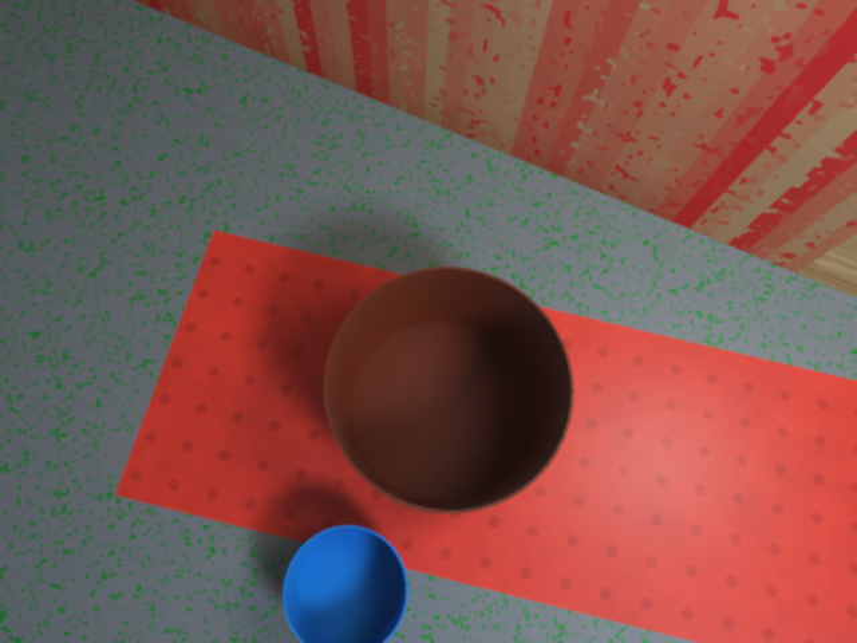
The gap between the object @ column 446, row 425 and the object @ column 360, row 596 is 2.7cm.
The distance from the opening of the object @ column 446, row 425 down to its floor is 10.2cm.
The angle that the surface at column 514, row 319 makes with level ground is 86°.
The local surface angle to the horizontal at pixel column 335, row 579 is 0°.
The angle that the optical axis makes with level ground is 72°.
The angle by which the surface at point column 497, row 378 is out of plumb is 90°.
